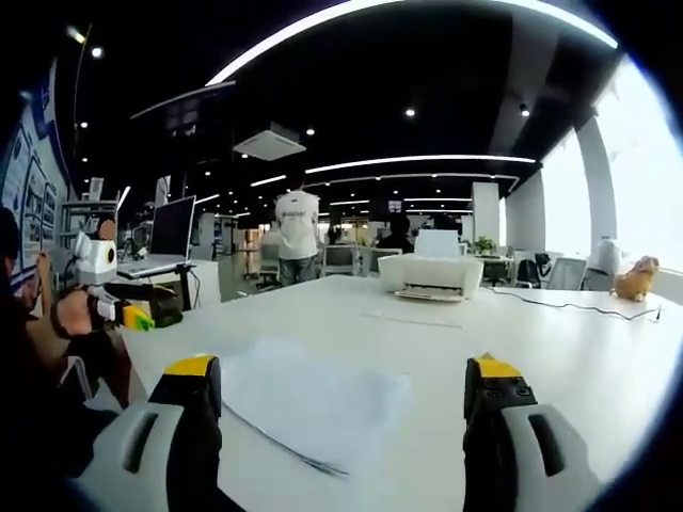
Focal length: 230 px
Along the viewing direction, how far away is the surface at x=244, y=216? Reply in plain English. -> Looks like 5.16m.
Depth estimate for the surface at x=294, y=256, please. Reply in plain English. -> About 2.17m.
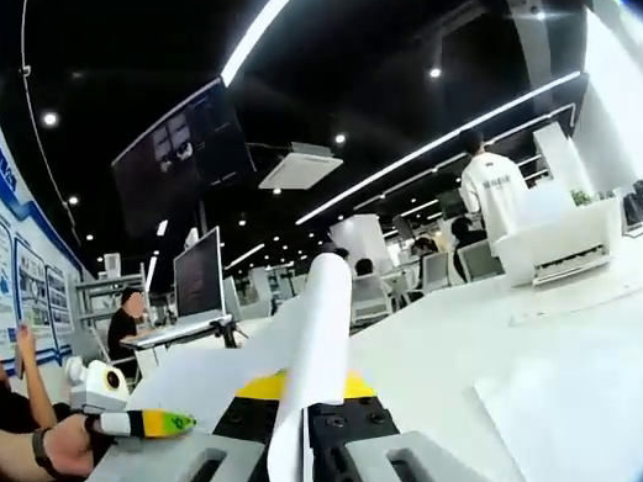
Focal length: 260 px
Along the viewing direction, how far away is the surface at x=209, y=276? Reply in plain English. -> Looks like 0.66m.
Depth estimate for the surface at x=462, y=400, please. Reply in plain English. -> About 0.21m.
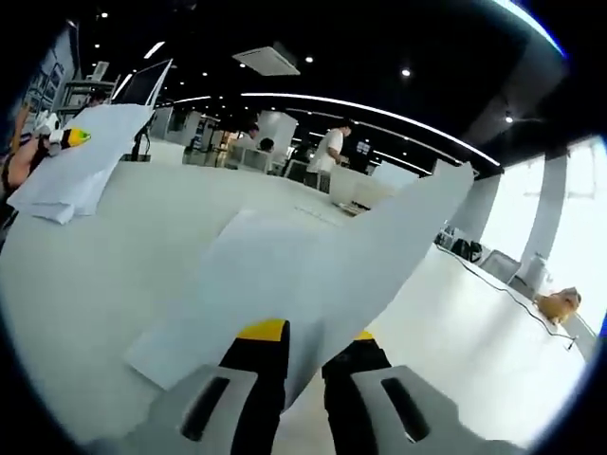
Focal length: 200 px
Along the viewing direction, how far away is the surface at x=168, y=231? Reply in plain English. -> Looks like 0.17m.
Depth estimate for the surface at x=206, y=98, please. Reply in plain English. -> About 4.31m.
